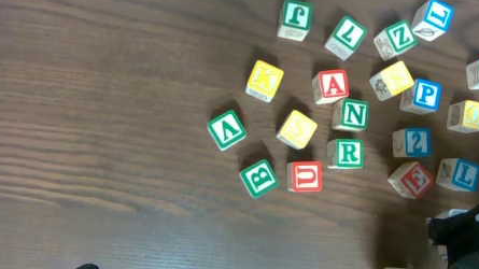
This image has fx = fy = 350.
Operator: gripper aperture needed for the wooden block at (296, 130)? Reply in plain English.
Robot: The wooden block at (296, 130) measures 3.0 centimetres across.
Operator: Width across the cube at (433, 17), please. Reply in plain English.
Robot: The span of the cube at (433, 17) from edge to edge is 4.0 centimetres.
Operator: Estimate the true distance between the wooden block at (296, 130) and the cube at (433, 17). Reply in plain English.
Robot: A straight line from the wooden block at (296, 130) to the cube at (433, 17) would be 20.3 centimetres long.
